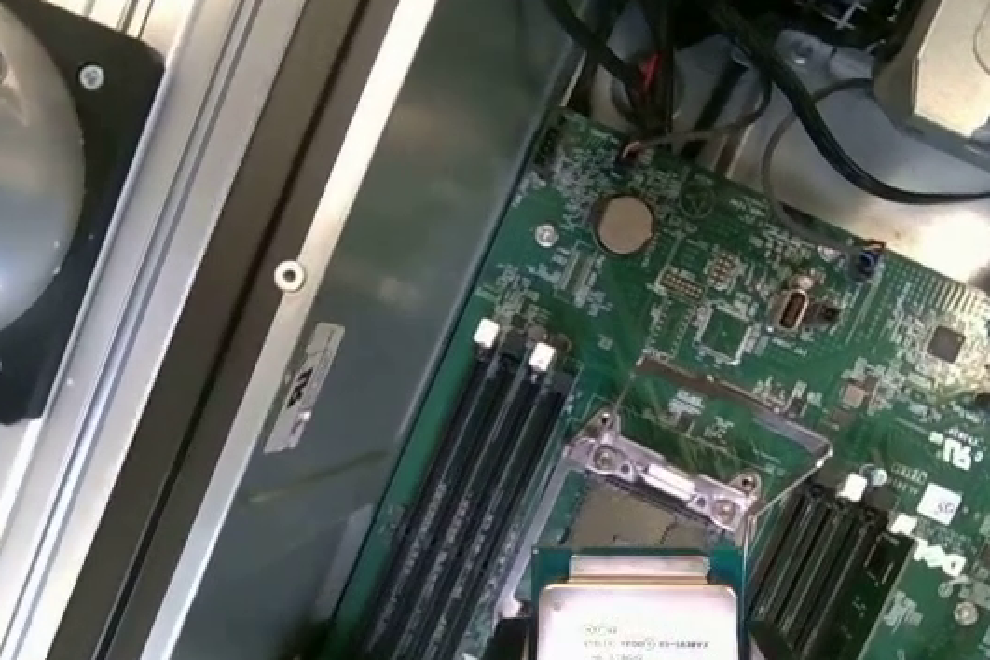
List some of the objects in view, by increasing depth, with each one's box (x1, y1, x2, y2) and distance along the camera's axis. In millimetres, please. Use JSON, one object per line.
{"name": "silver metal bracket", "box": [567, 410, 761, 535], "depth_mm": 260}
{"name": "black memory slot", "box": [358, 349, 494, 649], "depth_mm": 264}
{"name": "black memory slot", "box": [749, 487, 813, 619], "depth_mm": 266}

